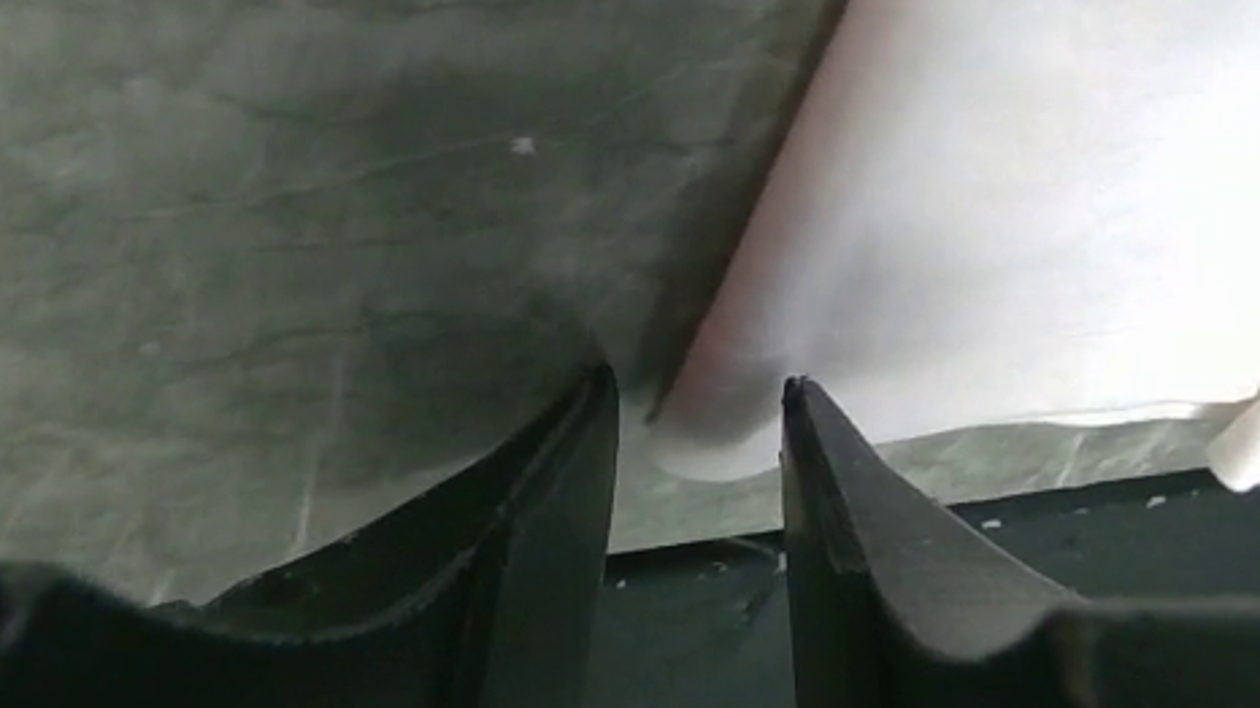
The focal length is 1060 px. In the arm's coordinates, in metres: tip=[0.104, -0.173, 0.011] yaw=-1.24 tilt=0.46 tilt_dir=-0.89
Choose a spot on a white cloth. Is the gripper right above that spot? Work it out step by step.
White cloth: pixel (1207, 104)
Going straight down, the gripper lands at: (684, 377)
Offset right in the image ≈ 0.087 m
Offset up in the image ≈ 0.024 m
Image right, in the arm's axes = (cos(yaw), sin(yaw)) = (cos(-1.24), sin(-1.24)) = (0.325, -0.946)
Image up, in the arm's axes = (-sin(yaw), cos(yaw)) = (0.946, 0.325)
Move = offset right × image right + offset up × image up = 0.087 × (0.325, -0.946) + 0.024 × (0.946, 0.325) = (0.051, -0.075) m
Goal = tip + move = (0.104, -0.173) + (0.051, -0.075) = (0.155, -0.248) m
Length of the move = √(0.051² + (-0.075)²) = 0.091 m
Lined up (within 0.02 m)? 0.091 ≥ 0.02, so no
